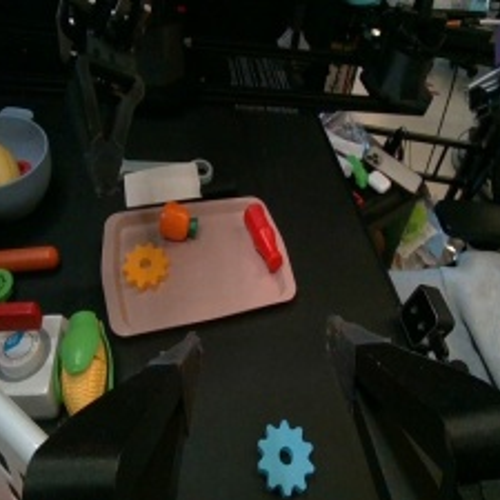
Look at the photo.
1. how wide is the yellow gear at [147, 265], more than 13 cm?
no
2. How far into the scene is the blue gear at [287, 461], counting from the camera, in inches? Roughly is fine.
13 in
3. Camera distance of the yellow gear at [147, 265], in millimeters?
434 mm
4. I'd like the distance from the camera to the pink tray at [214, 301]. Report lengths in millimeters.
421 mm
